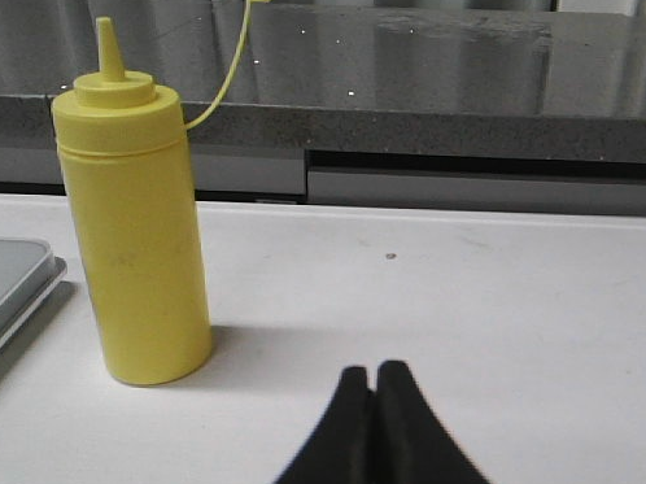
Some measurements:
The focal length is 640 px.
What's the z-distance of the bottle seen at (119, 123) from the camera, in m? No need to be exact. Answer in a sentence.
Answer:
From the viewpoint of this photo, the bottle seen at (119, 123) is 0.30 m away.
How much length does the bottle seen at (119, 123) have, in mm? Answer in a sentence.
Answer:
Taking its longest dimension, the bottle seen at (119, 123) measures about 199 mm.
